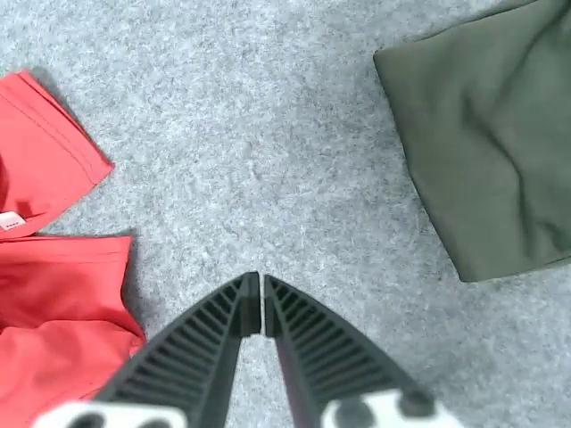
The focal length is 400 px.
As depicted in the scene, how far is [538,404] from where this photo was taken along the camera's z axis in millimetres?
255

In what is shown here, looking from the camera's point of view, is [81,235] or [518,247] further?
[81,235]

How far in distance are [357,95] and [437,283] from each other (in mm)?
133

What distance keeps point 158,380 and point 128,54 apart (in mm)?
261

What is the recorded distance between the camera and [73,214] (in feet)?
0.946

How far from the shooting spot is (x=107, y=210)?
285mm

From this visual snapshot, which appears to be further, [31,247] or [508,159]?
[31,247]

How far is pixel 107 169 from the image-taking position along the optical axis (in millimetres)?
281

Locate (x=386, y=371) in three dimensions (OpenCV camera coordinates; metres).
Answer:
(0.022, 0.033, 0.085)

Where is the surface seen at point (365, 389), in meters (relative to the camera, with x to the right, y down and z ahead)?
(0.016, 0.035, 0.082)

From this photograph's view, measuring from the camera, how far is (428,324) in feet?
0.859

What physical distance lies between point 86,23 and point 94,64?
30 mm

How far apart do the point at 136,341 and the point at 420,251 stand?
0.196 meters

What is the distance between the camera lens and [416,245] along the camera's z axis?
26.2 centimetres

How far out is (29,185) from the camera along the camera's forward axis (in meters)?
0.286

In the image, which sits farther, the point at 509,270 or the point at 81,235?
the point at 81,235

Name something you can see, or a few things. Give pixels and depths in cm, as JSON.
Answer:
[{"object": "olive shirt", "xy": [481, 152], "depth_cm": 25.8}, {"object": "red shirt", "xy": [44, 294], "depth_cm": 28.4}]

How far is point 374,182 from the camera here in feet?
0.869
